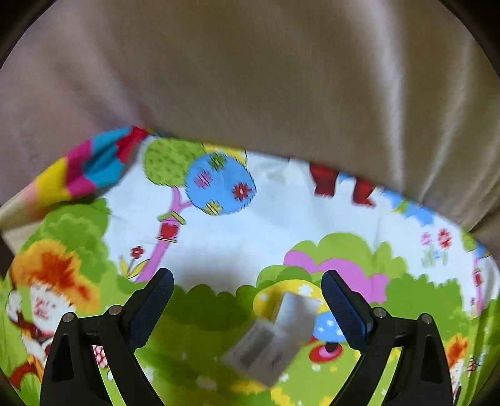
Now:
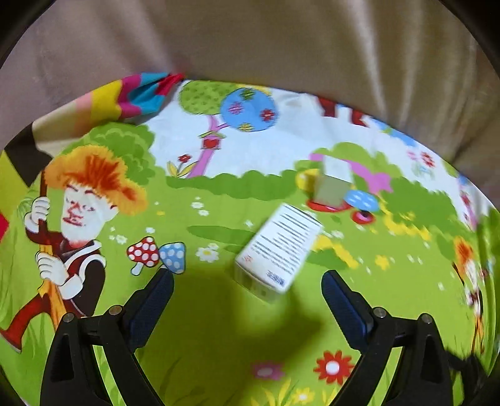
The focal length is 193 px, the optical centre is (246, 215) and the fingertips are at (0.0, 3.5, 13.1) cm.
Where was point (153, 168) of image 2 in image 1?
[106, 262]
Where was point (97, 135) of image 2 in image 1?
[51, 223]
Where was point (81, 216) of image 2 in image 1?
[46, 312]
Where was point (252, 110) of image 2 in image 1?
[223, 184]
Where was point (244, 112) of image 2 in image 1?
[212, 186]
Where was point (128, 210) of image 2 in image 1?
[84, 310]
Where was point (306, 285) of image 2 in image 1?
out of view
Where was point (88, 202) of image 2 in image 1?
[50, 299]
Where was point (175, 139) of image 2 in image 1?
[131, 222]
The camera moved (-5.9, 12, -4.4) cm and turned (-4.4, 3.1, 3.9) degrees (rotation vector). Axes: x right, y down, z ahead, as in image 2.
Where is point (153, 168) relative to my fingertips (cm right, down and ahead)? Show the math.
Same point in image 1: (106, 262)
Lens distortion: too large to triangulate
Estimated depth ≈ 23.1 cm
Right of the camera ≈ -12.5 cm
Down from the camera ≈ -6.3 cm
Offset = (right, down, depth) − fingertips = (-12.5, -6.3, 23.1) − (0.0, 3.5, 13.1) = (-12.5, -9.8, 10.0) cm
Between the fingers? no
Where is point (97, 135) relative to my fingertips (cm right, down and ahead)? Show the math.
Same point in image 1: (51, 223)
Lens distortion: too large to triangulate
Estimated depth ≈ 17.5 cm
Right of the camera ≈ -18.9 cm
Down from the camera ≈ -10.3 cm
Offset = (right, down, depth) − fingertips = (-18.9, -10.3, 17.5) − (0.0, 3.5, 13.1) = (-18.9, -13.8, 4.4) cm
Between the fingers? no
